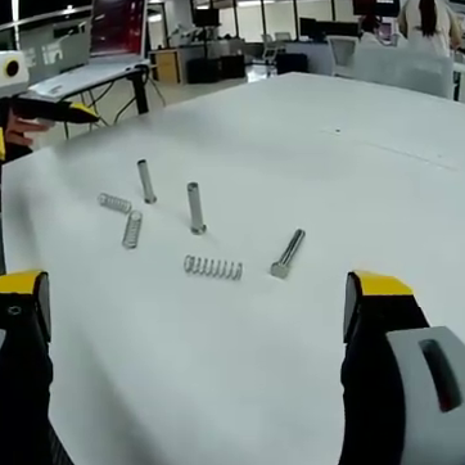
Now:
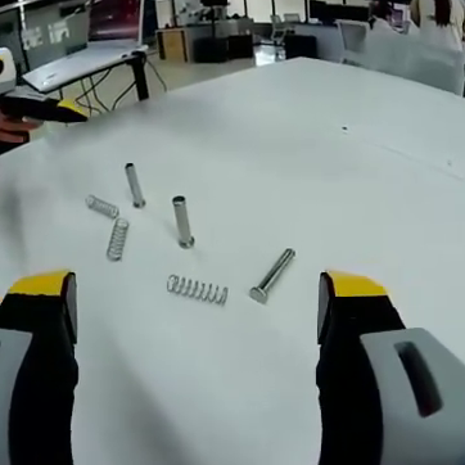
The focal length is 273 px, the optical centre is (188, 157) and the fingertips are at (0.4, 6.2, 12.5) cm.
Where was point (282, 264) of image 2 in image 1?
[295, 243]
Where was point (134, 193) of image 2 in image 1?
[145, 190]
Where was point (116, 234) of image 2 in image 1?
[130, 225]
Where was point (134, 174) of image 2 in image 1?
[146, 170]
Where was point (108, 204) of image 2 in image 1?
[121, 200]
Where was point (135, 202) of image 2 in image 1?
[146, 198]
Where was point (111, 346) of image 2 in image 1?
[129, 324]
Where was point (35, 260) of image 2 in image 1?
[49, 251]
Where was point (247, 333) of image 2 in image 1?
[264, 303]
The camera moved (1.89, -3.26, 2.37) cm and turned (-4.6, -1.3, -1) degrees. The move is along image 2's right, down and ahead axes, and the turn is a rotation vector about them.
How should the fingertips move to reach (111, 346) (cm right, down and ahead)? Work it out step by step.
Match in image 1: (129, 324)
Lens distortion: too large to triangulate
Estimated depth ~ 17.4 cm
Right of the camera ~ -6.2 cm
Down from the camera ~ 15.2 cm
Offset = (right, down, depth) - fingertips = (-6.2, 15.2, 17.4) - (0.4, 6.2, 12.5) = (-6.6, 9.0, 4.9) cm
Between the fingers? no
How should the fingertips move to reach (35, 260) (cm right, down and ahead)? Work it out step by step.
Match in image 1: (49, 251)
Lens distortion: too large to triangulate
Estimated depth ~ 26.1 cm
Right of the camera ~ -17.6 cm
Down from the camera ~ 11.8 cm
Offset = (right, down, depth) - fingertips = (-17.6, 11.8, 26.1) - (0.4, 6.2, 12.5) = (-18.0, 5.6, 13.6) cm
Between the fingers? no
